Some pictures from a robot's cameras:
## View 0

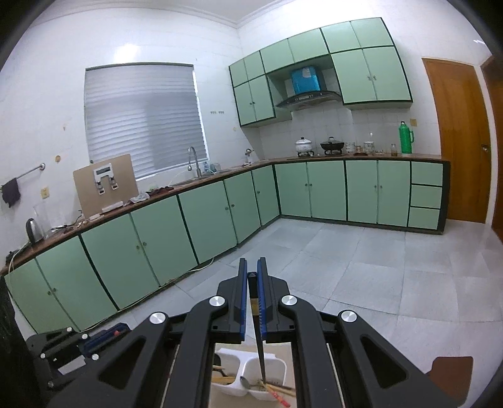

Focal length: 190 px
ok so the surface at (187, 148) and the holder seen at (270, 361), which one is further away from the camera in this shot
The surface at (187, 148)
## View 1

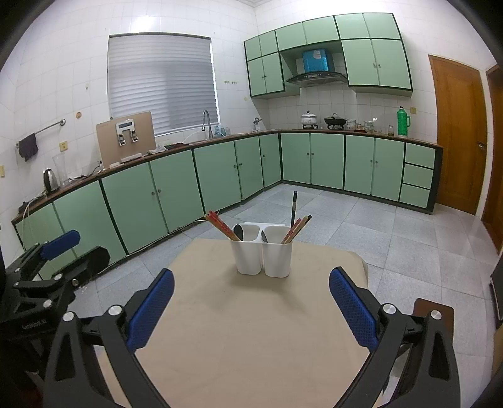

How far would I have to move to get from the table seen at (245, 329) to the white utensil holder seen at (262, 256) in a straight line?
About 0.2 m
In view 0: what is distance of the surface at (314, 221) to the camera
About 2.3 m
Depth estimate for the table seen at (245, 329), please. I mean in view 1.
About 0.3 m
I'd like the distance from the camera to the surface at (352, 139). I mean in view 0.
About 2.1 m
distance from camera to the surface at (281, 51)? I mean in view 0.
About 1.8 m
